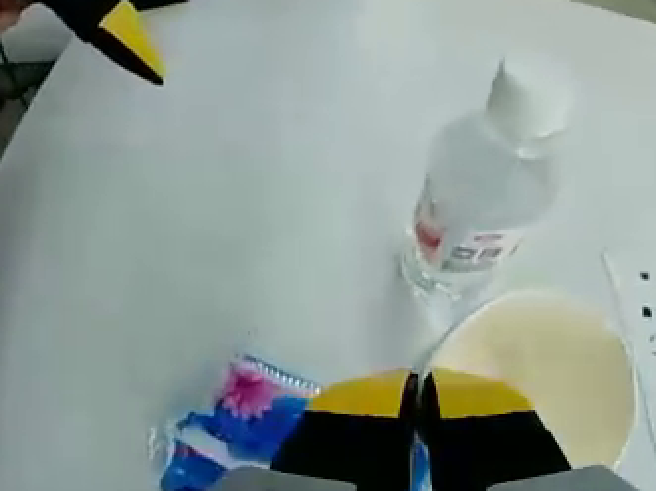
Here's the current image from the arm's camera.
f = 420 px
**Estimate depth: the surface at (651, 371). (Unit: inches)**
approx. 10 inches

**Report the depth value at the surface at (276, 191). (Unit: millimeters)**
approx. 322 millimeters

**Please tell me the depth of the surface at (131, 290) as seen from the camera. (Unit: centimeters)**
approx. 28 centimeters

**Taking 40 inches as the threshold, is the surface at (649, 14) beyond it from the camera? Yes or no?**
yes

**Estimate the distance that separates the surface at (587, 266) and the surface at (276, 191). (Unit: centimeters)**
approx. 26 centimeters

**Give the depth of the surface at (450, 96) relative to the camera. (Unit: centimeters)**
approx. 38 centimeters

